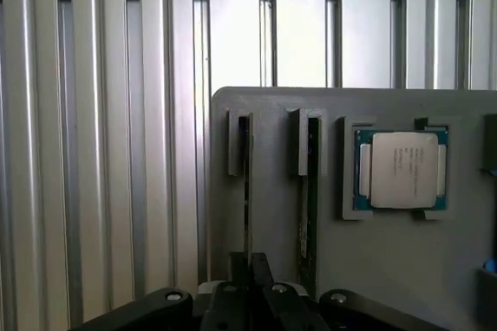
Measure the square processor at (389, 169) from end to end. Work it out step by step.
True size: about 5.2 cm
Endpoints: (355, 169), (445, 169)
Size in pixels = 445 - 355 = 90 px
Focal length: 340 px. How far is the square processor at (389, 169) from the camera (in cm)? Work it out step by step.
Distance from the camera = focal length * true size / size in pixels = 340 * 5.2 / 90 = 19.6 cm
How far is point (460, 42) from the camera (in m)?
0.21
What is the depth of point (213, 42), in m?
0.20
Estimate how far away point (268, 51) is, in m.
0.21
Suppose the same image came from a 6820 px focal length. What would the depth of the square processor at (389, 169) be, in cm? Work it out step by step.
Distance from the camera = focal length * true size / size in pixels = 6820 * 5.2 / 90 = 394.0 cm
